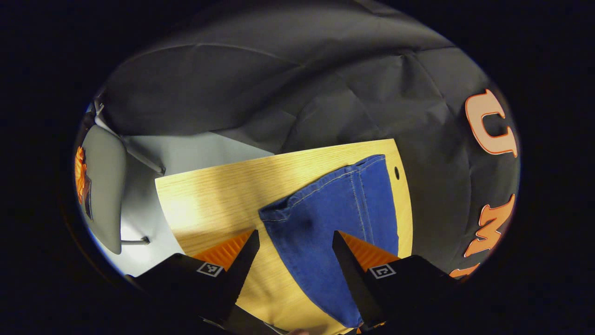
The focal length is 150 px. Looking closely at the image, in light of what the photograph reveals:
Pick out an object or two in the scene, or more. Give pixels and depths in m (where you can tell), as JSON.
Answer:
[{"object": "grey chair", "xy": [102, 186]}, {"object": "wooden table", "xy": [218, 195], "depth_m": 0.151}]

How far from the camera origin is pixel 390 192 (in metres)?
0.406

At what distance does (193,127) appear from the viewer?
0.733 metres

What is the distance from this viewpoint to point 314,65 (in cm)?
42.5

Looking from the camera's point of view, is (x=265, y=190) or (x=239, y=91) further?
(x=239, y=91)

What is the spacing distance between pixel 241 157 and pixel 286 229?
3.420 feet

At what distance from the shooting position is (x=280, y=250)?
17.6cm

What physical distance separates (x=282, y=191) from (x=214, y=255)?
0.134 meters

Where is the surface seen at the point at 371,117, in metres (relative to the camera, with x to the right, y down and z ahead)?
(0.361, -0.295, 0.624)

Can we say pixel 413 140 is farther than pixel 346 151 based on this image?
Yes

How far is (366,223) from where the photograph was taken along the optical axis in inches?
11.85

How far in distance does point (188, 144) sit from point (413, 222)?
5.206 ft

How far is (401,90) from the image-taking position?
43.7 centimetres

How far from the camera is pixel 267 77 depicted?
45.2 cm

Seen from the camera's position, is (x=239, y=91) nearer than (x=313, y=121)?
Yes

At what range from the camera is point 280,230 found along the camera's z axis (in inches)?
7.26

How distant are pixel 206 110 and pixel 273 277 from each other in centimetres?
79.2

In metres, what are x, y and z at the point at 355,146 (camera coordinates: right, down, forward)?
(0.140, -0.068, 0.337)
